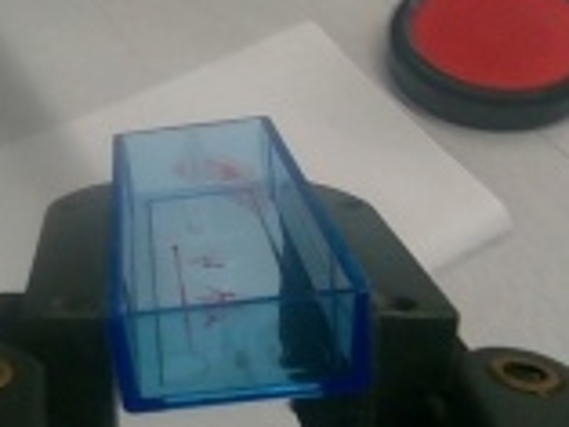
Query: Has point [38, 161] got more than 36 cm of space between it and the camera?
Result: no
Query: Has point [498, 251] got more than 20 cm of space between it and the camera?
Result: yes
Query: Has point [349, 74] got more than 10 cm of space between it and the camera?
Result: yes
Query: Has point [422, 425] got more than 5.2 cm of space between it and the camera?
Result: yes
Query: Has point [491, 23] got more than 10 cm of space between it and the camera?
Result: yes
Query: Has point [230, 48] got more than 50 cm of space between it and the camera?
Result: no
